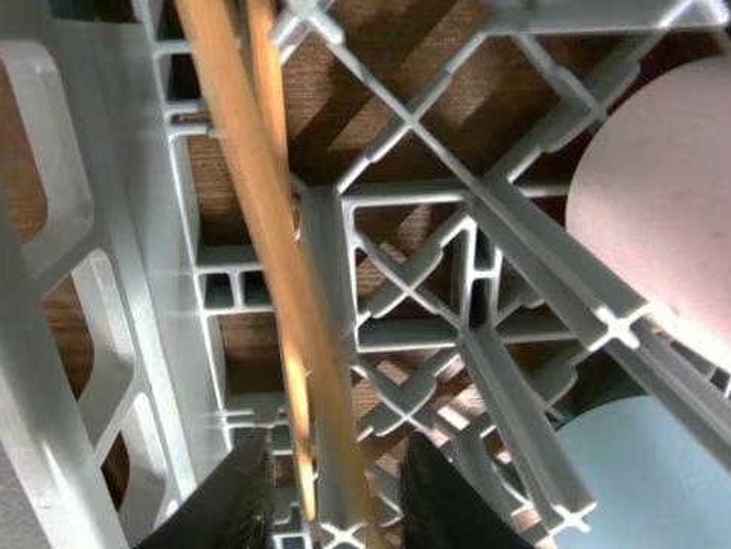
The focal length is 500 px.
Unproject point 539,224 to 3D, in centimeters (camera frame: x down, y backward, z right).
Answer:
(-1.3, -12.8, 4.4)

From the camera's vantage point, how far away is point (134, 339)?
121 millimetres

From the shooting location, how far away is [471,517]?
2.45 inches

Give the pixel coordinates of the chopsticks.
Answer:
(262, 229)

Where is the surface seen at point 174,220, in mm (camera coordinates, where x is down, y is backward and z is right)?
(-16, -146, -58)

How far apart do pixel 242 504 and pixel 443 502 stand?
28mm

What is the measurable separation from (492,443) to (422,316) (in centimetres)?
6.9

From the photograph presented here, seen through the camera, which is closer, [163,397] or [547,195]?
[163,397]

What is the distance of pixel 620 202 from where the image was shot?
0.133 meters

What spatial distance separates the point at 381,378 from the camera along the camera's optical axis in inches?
7.60

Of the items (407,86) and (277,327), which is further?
(277,327)

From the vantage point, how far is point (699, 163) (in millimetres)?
114

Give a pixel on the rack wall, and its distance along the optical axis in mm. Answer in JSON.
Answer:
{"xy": [2, 229], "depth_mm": 74}

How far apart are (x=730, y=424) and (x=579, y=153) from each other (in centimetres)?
8.9

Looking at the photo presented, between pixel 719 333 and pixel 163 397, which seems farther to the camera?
pixel 163 397

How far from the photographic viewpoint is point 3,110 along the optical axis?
0.150 m

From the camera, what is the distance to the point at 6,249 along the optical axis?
0.075m

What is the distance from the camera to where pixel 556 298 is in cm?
10.9

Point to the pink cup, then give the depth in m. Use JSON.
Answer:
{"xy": [719, 199], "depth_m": 0.107}

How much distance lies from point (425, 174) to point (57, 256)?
0.368 feet
